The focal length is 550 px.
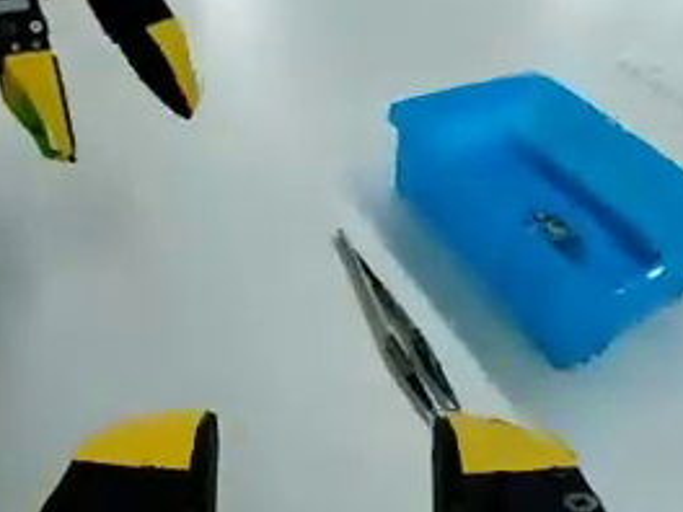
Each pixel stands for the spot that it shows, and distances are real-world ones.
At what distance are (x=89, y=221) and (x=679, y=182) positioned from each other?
33.3 centimetres

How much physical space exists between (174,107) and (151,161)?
0.343ft

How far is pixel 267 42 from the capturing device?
47.7cm

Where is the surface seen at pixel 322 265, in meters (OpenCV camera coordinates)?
(-0.010, 0.005, 0.278)

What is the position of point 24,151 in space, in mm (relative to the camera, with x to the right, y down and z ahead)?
(-229, -69, 343)

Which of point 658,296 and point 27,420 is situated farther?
point 658,296

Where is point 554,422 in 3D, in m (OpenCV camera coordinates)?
(0.089, 0.073, 0.213)

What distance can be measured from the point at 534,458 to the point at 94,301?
8.85 inches

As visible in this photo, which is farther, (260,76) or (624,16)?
(624,16)

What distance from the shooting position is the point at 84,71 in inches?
17.13

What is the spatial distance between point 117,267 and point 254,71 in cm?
23.3

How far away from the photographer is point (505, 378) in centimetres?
22.9

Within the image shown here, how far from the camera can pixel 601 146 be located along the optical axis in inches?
11.79

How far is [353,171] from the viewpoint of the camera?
1.096ft

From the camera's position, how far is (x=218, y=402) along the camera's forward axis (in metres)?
0.22

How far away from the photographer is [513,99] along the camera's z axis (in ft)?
1.08

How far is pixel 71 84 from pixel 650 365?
47.0 cm

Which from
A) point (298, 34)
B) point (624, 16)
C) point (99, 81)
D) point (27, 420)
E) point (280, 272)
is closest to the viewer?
point (27, 420)

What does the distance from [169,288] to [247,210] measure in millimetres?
68

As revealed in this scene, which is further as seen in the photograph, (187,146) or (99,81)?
(99,81)

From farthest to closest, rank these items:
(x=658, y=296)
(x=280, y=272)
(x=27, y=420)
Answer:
(x=280, y=272), (x=658, y=296), (x=27, y=420)

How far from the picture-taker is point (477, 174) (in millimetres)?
331

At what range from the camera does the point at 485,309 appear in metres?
0.26
